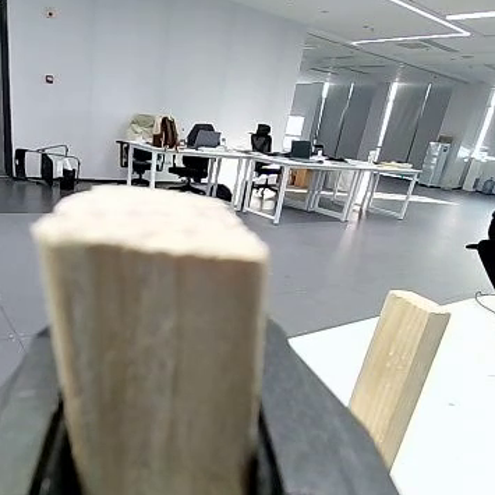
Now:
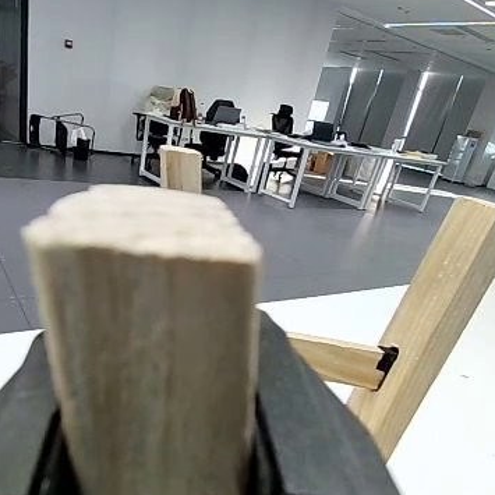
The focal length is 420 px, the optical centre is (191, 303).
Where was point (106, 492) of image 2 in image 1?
on the gripper
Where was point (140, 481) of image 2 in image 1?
on the gripper
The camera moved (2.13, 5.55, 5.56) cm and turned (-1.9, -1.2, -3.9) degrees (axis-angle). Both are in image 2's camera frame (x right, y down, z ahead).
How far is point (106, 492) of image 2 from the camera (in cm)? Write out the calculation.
In image 1: it moves with the camera, so can't triangulate
Depth ≈ 6.2 cm
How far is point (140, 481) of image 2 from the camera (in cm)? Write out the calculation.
In image 1: it moves with the camera, so can't triangulate
Depth ≈ 6.1 cm
